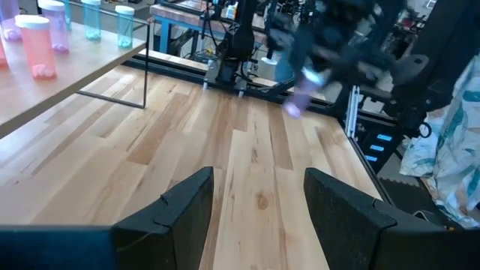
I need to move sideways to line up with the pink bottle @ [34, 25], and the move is 0.22 m to the left.
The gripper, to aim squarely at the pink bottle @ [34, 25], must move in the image up.
